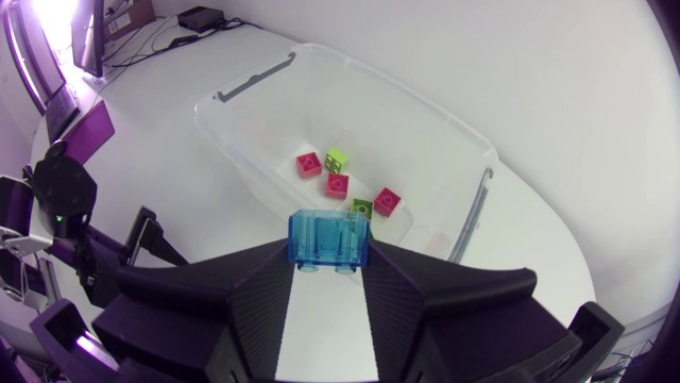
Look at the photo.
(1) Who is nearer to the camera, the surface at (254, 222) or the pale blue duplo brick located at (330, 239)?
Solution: pale blue duplo brick located at (330, 239)
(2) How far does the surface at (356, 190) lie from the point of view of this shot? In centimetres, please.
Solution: 38.2
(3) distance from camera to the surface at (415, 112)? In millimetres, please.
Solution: 262
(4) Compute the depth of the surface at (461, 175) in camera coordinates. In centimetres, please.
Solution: 25.8
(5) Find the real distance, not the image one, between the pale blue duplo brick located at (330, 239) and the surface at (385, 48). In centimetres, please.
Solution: 53.8
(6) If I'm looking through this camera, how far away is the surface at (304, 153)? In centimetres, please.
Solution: 41.1
